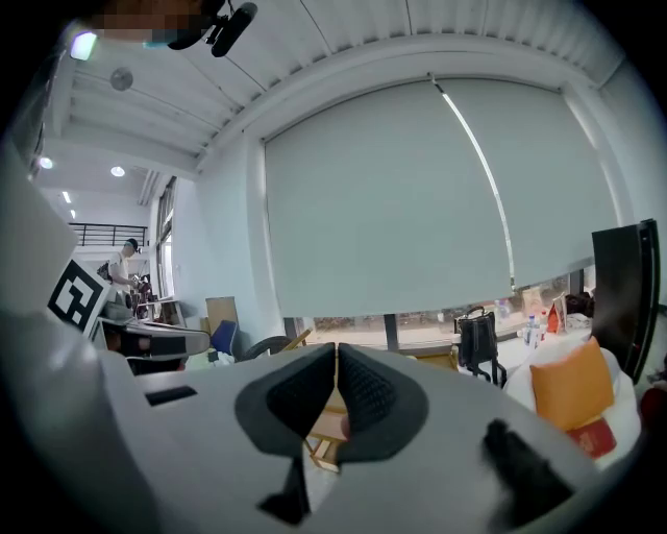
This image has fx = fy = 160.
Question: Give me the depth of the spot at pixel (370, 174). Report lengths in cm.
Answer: Around 99.9cm.

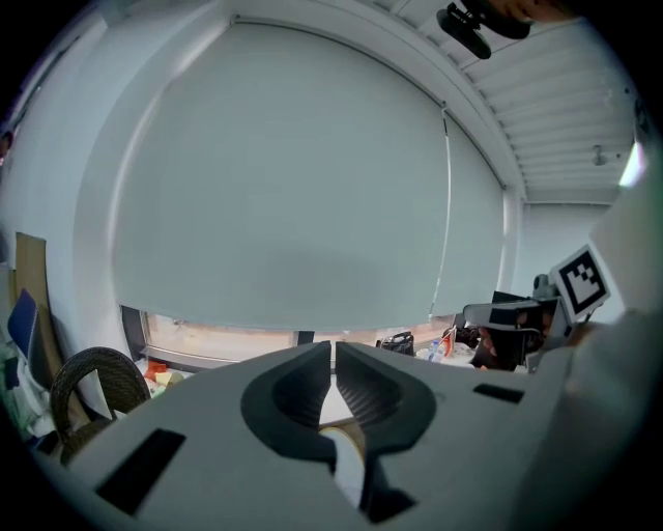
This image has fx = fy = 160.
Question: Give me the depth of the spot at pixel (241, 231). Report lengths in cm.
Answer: Around 51.6cm.

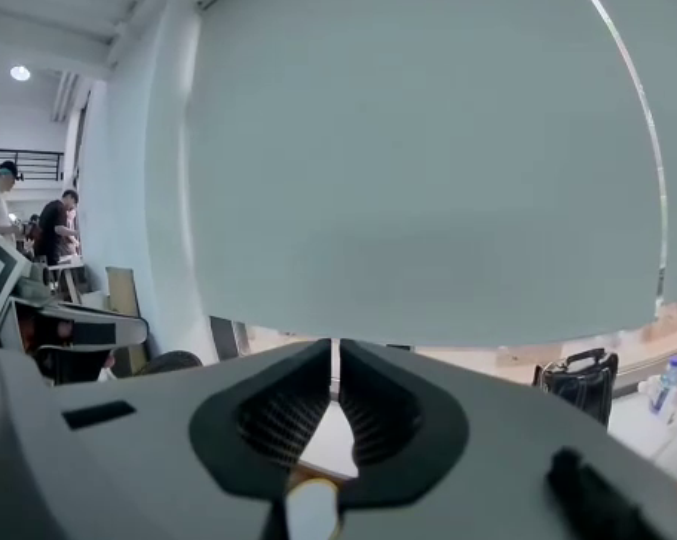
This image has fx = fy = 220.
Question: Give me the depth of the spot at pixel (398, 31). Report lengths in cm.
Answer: Around 42.5cm.

